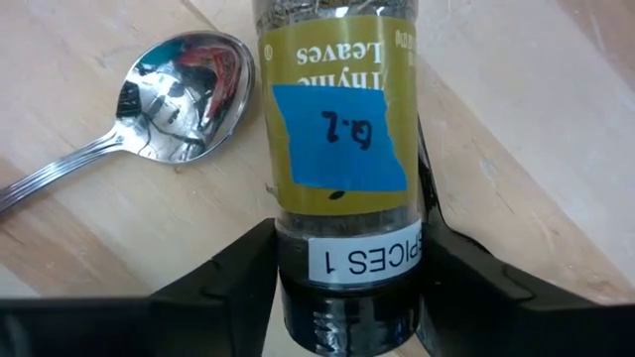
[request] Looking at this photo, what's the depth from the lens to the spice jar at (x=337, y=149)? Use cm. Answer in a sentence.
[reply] It's 7.6 cm away.
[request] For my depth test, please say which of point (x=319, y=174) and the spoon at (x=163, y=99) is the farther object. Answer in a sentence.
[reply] The spoon at (x=163, y=99) sits farther back.
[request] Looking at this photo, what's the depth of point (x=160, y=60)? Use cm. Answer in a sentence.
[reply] I'd estimate 9.8 cm.
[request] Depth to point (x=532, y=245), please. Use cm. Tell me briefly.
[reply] Depth: 12.4 cm.
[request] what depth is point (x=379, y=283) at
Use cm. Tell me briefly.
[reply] 8.2 cm or so.
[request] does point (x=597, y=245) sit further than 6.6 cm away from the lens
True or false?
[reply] true
